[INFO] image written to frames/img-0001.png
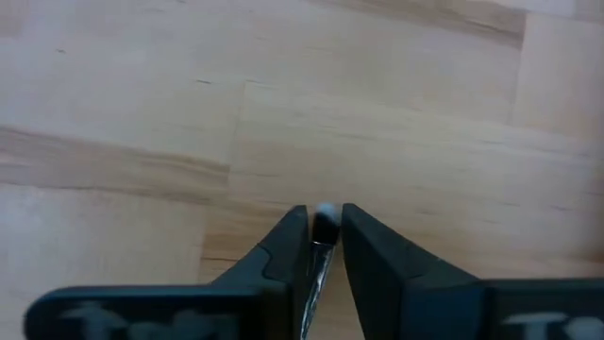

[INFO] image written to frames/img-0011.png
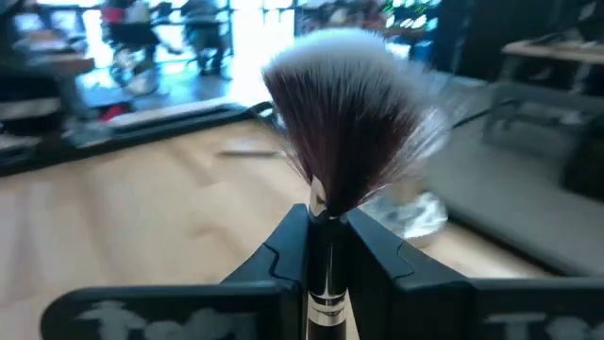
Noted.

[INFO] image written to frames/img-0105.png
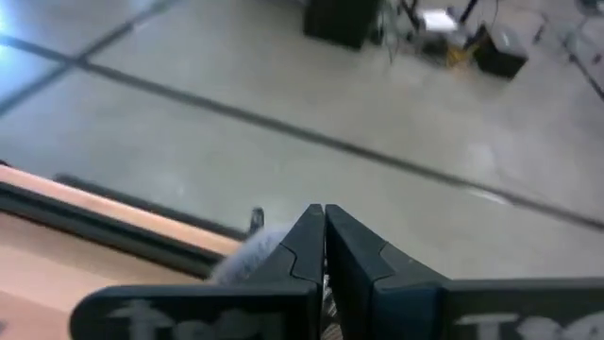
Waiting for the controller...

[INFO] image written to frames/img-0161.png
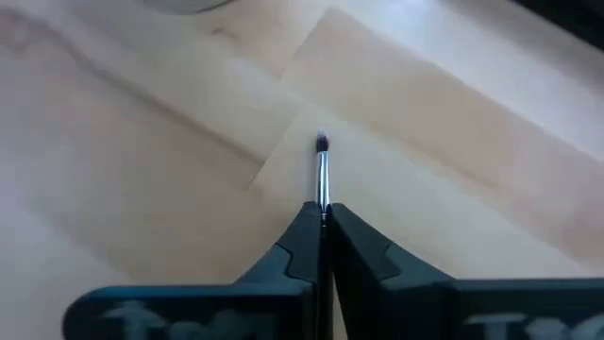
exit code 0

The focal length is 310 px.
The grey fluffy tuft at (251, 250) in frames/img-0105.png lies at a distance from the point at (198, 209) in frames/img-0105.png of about 45.8 inches.
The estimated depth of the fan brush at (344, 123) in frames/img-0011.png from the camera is 3.1 inches.
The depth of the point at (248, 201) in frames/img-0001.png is 3.7 inches.
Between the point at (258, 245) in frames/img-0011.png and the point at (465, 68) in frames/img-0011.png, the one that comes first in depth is the point at (258, 245) in frames/img-0011.png.
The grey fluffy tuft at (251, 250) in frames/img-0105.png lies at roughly 5.5 inches from the camera.
